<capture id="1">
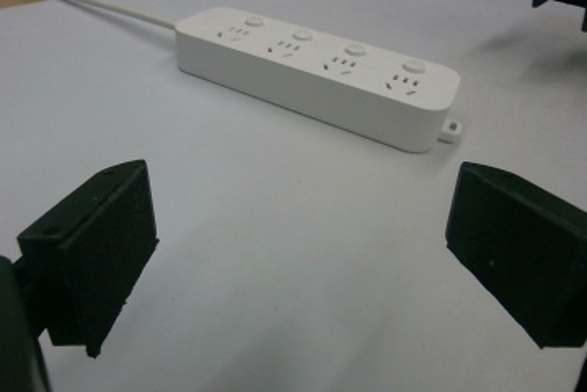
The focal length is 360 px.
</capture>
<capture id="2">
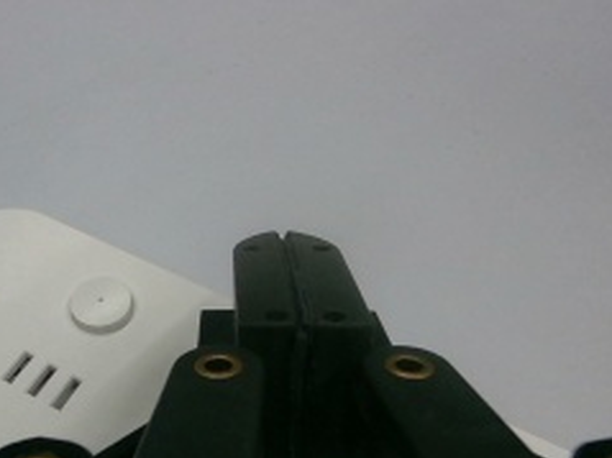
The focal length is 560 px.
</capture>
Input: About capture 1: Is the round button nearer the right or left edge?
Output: right
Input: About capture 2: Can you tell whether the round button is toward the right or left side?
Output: left
